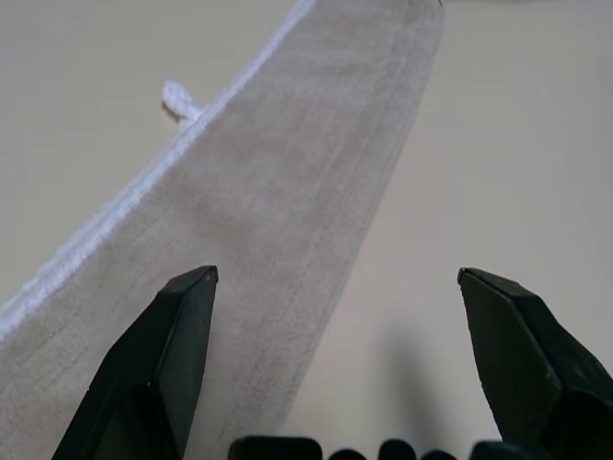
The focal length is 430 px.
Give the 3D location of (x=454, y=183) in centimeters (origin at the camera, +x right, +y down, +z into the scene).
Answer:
(7.7, -2.4, 22.6)

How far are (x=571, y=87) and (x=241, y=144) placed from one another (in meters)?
0.21

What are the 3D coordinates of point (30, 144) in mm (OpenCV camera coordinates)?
(-170, -53, 261)

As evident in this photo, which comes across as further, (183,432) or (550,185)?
(550,185)

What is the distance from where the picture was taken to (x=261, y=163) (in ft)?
0.78

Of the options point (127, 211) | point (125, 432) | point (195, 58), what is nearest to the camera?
point (125, 432)

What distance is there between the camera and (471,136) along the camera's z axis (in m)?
0.25

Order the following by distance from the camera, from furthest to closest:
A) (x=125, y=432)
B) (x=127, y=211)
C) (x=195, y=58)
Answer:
(x=195, y=58) → (x=127, y=211) → (x=125, y=432)

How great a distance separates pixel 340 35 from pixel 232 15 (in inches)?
4.02

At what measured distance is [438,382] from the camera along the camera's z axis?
6.28 inches

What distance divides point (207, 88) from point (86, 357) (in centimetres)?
19.5

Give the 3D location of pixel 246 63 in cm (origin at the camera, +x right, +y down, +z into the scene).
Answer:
(-4.4, -12.0, 31.1)

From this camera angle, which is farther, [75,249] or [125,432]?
[75,249]

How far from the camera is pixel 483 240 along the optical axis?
0.20 metres

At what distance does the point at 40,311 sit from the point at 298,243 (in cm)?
11.6

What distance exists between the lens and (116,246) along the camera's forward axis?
20.4cm

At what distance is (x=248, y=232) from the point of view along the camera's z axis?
0.20 m

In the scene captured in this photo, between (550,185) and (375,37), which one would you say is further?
(375,37)

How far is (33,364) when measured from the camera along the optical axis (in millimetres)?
166

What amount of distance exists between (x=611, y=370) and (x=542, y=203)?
0.278 feet

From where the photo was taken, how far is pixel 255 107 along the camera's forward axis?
270 mm

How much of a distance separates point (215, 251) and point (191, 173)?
0.06 metres

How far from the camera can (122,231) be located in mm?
210
